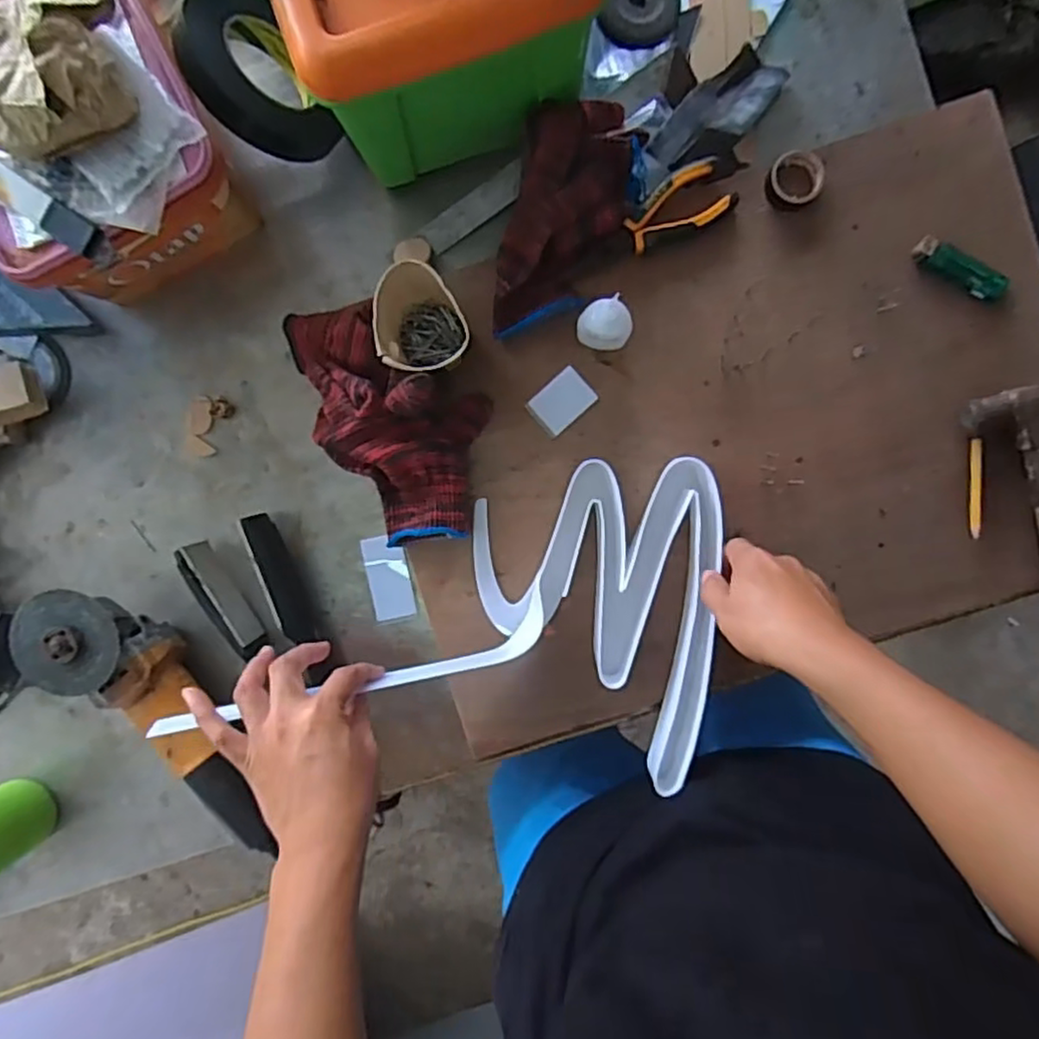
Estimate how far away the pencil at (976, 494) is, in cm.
58.6
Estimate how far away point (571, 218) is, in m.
0.54
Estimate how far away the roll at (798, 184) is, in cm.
58.3
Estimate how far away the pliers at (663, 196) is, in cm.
58.8
